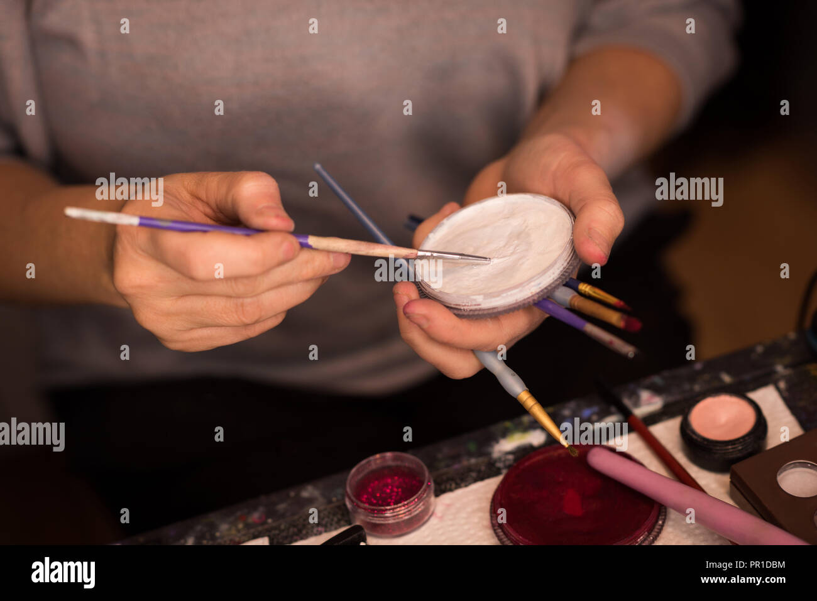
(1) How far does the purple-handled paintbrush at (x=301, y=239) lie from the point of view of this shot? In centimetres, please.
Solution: Roughly 46.0 centimetres from the viewpoint.
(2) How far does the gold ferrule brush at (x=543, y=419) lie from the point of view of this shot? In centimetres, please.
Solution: Roughly 43.9 centimetres from the viewpoint.
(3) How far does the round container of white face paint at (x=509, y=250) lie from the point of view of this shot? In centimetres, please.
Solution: Roughly 52.0 centimetres from the viewpoint.
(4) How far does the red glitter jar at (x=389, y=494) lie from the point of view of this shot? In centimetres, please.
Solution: Roughly 49.9 centimetres from the viewpoint.
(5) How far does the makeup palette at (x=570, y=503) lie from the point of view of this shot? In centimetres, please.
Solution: Roughly 47.1 centimetres from the viewpoint.
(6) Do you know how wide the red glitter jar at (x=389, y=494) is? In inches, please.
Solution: Approximately 1.5 inches.
